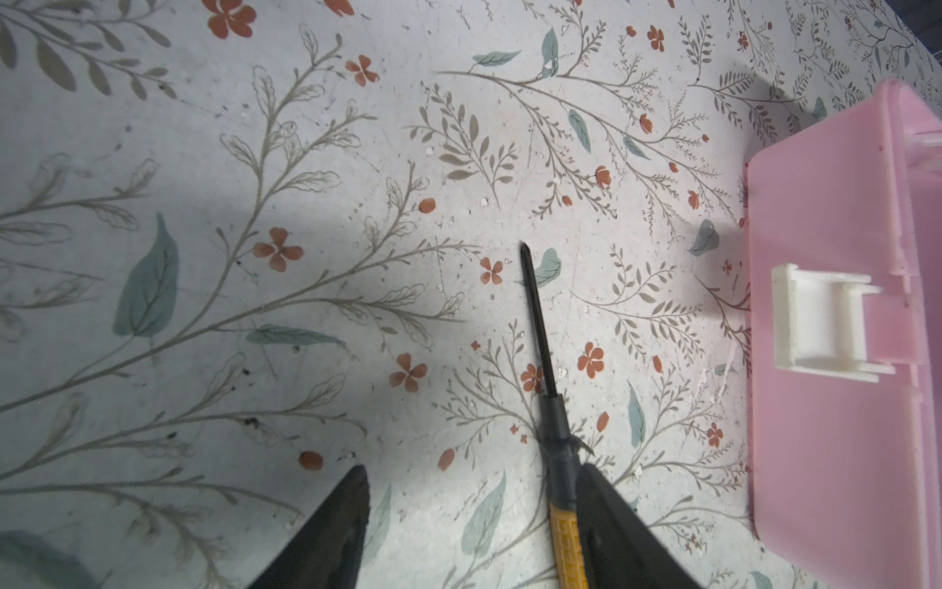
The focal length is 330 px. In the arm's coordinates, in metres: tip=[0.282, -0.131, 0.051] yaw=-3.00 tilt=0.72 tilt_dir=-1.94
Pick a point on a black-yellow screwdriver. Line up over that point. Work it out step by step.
Black-yellow screwdriver: at (557, 440)
Spot straight below the gripper: (428, 448)
Offset right in the picture ≈ 0.054 m
Offset up in the picture ≈ -0.001 m
Picture right, in the arm's axes = (cos(yaw), sin(yaw)) = (cos(-3.00), sin(-3.00)) = (-0.990, -0.141)
Picture up, in the arm's axes = (-sin(yaw), cos(yaw)) = (0.141, -0.990)
Move = offset right * picture right + offset up * picture up = 0.054 * (-0.990, -0.141) + (-0.001) * (0.141, -0.990) = (-0.054, -0.007) m
New position = tip + move = (0.282, -0.131) + (-0.054, -0.007) = (0.228, -0.138) m
Length of the move = sqrt((-0.054)^2 + (-0.007)^2) = 0.054 m
Already lined up (within 0.02 m)? 0.054 >= 0.02, so no
